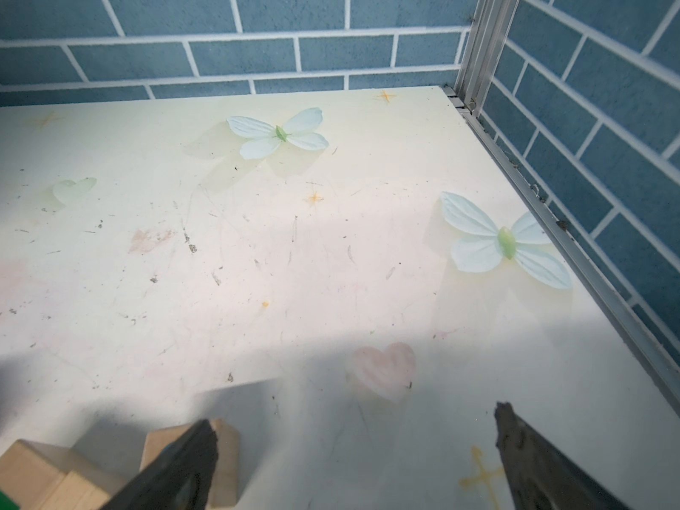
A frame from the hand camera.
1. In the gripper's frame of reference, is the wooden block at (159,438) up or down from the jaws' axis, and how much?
down 2.6 cm
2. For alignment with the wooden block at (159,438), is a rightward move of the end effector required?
no
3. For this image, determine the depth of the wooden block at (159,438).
11.8 cm
